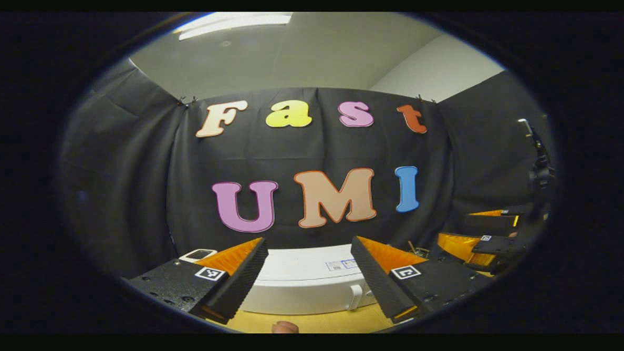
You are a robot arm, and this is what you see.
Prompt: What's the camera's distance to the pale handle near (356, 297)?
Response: 0.278 m.

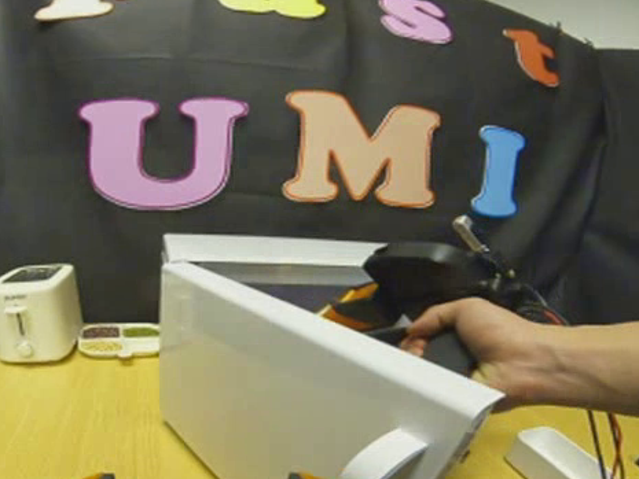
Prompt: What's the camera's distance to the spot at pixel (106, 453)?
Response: 0.376 m.

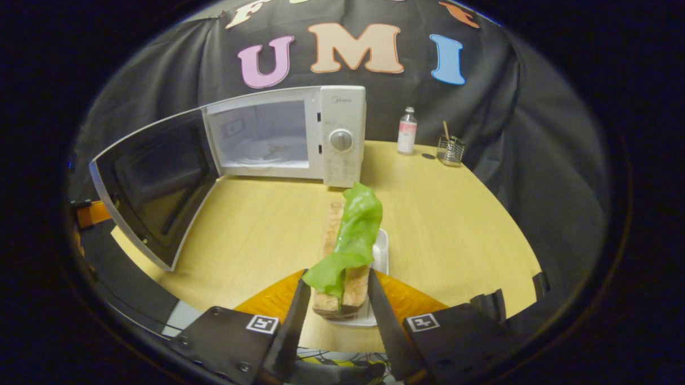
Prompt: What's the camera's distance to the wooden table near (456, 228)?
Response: 0.309 m.

